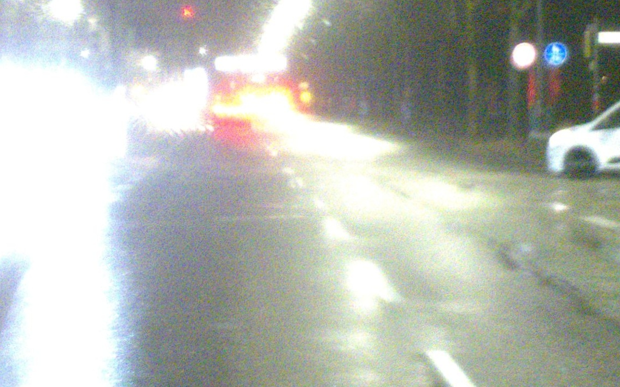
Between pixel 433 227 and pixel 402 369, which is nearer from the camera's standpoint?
pixel 402 369

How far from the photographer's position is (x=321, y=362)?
11.3m

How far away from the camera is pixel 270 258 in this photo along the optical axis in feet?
58.9

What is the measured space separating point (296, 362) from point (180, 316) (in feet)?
7.71

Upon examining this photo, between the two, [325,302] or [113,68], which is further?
[113,68]

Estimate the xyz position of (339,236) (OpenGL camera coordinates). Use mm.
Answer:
(331, -474, -20981)

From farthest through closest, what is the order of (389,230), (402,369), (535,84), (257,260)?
(535,84) → (389,230) → (257,260) → (402,369)

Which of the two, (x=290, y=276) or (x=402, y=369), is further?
(x=290, y=276)

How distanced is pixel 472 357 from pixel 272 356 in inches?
48.3

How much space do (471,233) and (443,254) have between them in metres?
3.01

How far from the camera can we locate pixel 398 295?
14949 millimetres

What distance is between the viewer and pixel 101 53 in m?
42.0

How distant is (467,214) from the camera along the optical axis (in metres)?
24.5

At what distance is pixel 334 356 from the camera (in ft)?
37.6

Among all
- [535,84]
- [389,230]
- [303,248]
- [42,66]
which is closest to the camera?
[303,248]

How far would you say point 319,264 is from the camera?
17627 millimetres

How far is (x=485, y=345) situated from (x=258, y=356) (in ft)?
5.00

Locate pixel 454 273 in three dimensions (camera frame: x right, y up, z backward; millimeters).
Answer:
(1298, -715, -16905)

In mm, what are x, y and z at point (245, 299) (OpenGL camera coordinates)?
(-506, -831, -14817)

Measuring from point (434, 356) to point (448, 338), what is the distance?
27.5 inches

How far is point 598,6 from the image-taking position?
4628 centimetres

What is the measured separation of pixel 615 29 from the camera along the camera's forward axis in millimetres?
45958

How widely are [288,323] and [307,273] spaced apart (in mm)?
3458
